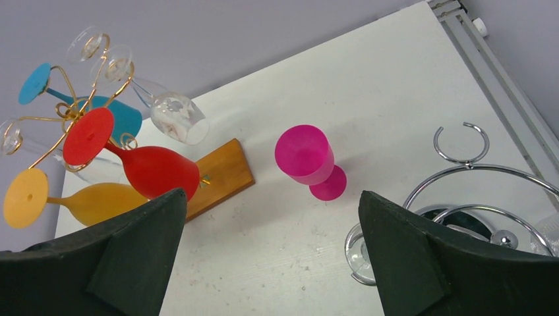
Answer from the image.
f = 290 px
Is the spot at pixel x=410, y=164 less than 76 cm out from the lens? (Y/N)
Y
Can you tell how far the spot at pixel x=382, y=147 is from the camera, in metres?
0.545 m
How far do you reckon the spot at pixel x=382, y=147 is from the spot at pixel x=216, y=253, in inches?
15.5 in
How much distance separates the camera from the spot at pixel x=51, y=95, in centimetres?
43.0 cm
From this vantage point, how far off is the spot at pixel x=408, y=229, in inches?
3.7 in
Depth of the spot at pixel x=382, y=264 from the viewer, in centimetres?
11.4 cm
